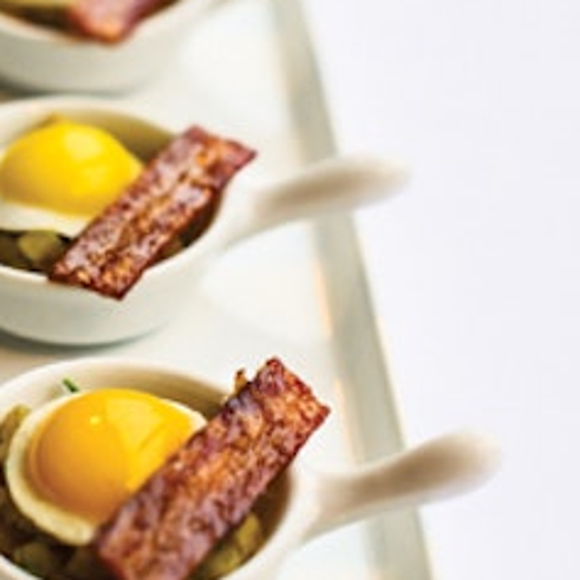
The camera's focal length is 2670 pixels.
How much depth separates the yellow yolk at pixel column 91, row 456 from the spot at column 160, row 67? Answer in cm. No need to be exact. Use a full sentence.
The depth of the spot at column 160, row 67 exceeds that of the yellow yolk at pixel column 91, row 456 by 14 cm.

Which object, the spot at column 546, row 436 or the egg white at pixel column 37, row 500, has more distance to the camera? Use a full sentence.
Of the spot at column 546, row 436 and the egg white at pixel column 37, row 500, the camera is farther from the spot at column 546, row 436.

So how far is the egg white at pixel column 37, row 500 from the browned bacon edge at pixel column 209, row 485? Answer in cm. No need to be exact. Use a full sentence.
Measured point to point, the egg white at pixel column 37, row 500 and the browned bacon edge at pixel column 209, row 485 are 3 cm apart.

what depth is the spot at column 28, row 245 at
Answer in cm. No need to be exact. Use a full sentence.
The photo places the spot at column 28, row 245 at a depth of 50 cm.

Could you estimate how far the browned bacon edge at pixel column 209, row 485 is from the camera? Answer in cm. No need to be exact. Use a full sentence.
From the lens, the browned bacon edge at pixel column 209, row 485 is about 44 cm away.

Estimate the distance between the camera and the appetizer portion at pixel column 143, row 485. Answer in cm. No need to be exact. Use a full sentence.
The photo places the appetizer portion at pixel column 143, row 485 at a depth of 44 cm.

